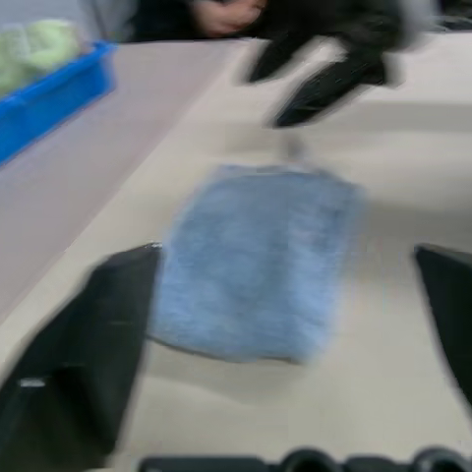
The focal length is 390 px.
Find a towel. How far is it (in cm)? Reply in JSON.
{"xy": [255, 250], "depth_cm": 26.5}
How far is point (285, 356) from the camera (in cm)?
20.6
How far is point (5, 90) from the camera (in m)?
0.465
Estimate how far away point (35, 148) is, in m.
0.445
